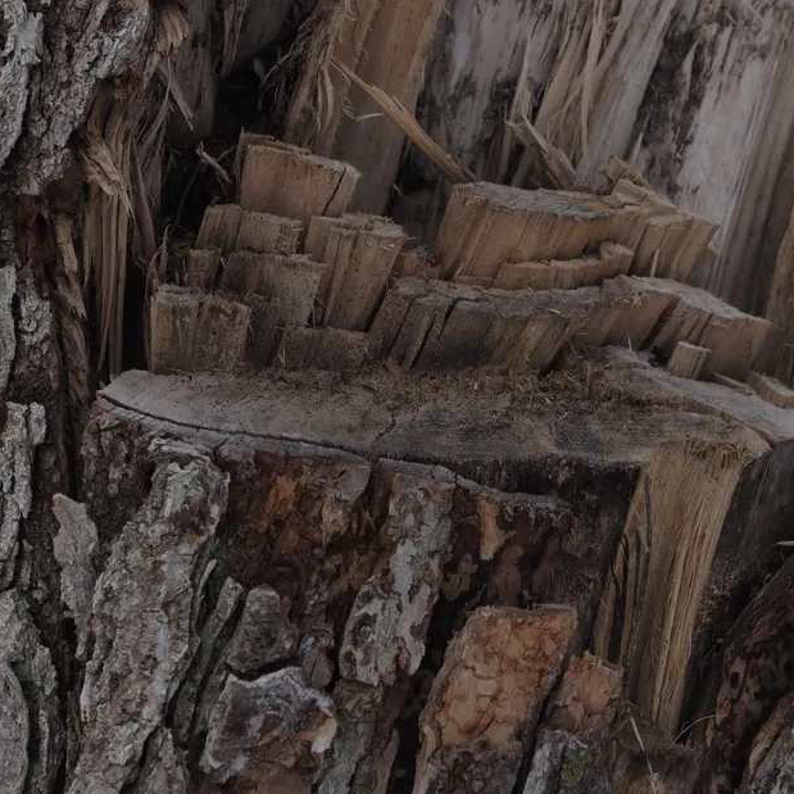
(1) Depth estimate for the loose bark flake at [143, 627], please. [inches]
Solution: 25.5 in
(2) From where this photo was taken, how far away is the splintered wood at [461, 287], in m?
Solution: 0.741 m
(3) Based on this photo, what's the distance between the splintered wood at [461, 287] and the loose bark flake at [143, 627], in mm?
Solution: 209 mm
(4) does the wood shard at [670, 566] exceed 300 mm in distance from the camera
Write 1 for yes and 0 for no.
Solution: 1
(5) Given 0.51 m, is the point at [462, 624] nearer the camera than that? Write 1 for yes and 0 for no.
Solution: 0
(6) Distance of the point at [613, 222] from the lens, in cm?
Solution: 77.8 cm
